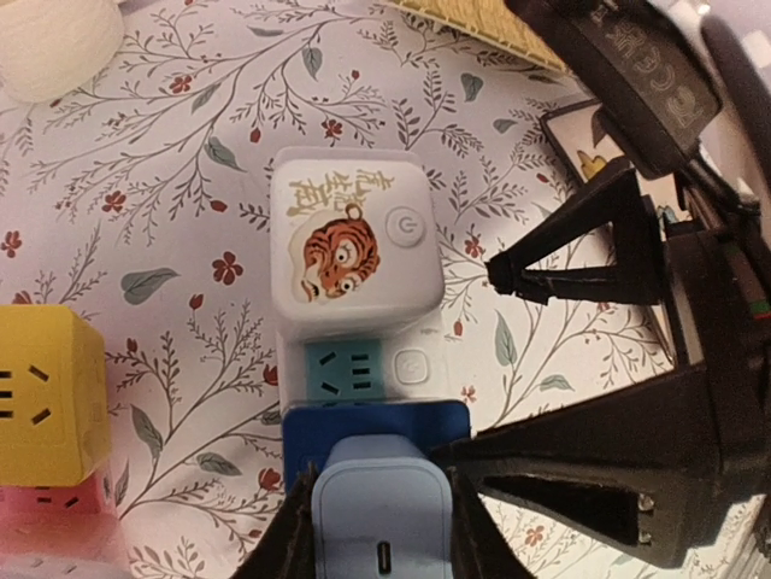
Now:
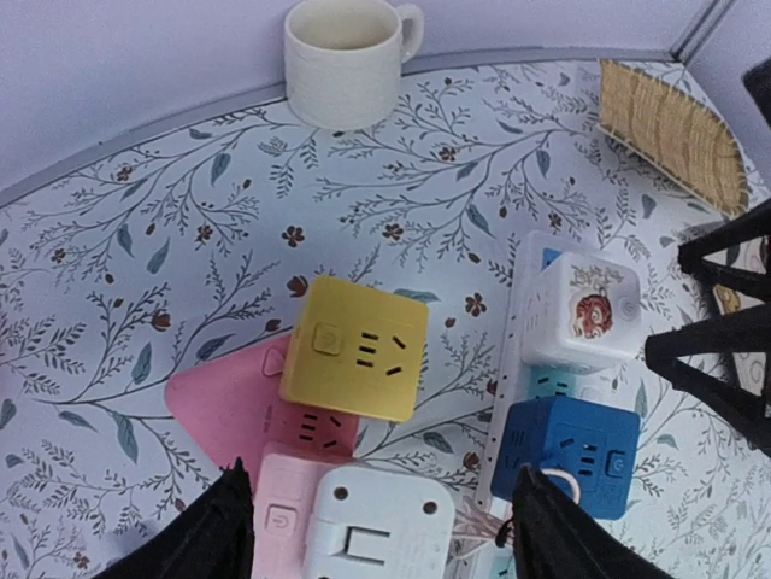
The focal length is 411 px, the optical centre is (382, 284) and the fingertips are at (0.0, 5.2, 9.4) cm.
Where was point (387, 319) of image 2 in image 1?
[17, 344]
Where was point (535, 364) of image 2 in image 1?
[303, 341]
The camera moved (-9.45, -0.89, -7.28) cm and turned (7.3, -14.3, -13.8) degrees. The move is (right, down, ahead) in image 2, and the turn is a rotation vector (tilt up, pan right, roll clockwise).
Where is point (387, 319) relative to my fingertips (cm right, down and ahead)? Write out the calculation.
Same point in image 1: (17, 344)
Lens distortion: too large to triangulate
Estimated depth ≈ 19.2 cm
Right of the camera = (x − centre x) × depth / focal length = (387 − 382) × 19.2 / 411 = 0.2 cm
Down from the camera = (y − centre y) × depth / focal length = (319 − 284) × 19.2 / 411 = 1.6 cm
From the fingertips = (right, down, depth) − fingertips = (0.2, 1.6, 19.2) − (0.0, 5.2, 9.4) = (0.2, -3.6, 9.8) cm
Is that point where the fingertips would close? no
